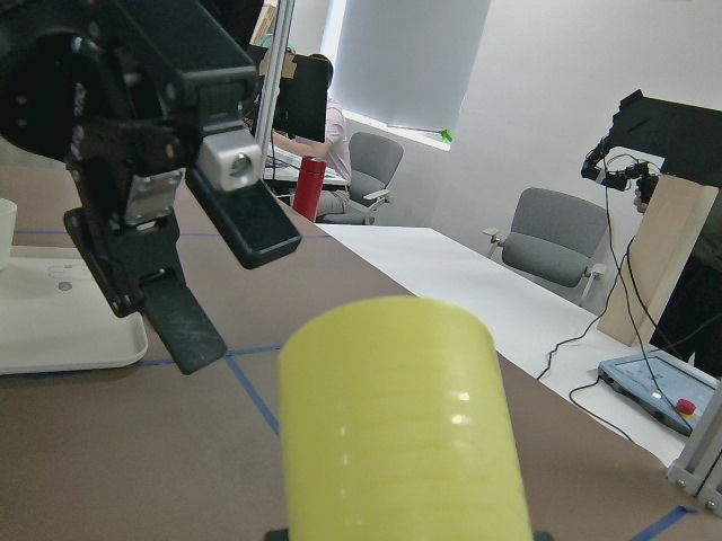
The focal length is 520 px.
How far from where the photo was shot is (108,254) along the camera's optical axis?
219 mm

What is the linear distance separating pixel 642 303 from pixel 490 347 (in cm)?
122.7

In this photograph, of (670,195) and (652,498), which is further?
(670,195)

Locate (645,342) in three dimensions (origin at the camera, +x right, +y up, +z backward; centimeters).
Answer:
(66.7, -17.3, -122.6)

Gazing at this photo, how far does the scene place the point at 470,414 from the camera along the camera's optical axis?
0.125m

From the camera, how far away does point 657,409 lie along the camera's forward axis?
92.1 cm

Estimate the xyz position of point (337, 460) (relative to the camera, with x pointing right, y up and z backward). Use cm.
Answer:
(-0.6, -4.5, -12.1)

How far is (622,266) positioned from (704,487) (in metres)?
0.781

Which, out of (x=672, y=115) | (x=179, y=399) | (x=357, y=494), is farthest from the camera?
(x=672, y=115)

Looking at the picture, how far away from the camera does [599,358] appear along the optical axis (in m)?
1.127

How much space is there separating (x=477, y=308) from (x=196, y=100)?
1.131m

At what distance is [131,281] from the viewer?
0.732ft

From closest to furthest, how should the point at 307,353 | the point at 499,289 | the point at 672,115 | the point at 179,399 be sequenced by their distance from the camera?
the point at 307,353 → the point at 179,399 → the point at 672,115 → the point at 499,289

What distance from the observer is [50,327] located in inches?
23.19

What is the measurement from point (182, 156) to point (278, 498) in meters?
0.342

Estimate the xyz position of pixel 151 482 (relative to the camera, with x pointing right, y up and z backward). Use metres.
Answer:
(-0.170, -0.174, -0.421)

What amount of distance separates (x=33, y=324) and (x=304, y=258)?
18.94 inches

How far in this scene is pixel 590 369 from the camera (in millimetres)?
1069

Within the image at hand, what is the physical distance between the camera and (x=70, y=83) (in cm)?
19.9

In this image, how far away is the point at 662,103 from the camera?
1.163 m

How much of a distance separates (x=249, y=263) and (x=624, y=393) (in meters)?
0.988

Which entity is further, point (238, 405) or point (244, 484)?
point (238, 405)

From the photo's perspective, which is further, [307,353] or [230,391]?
[230,391]
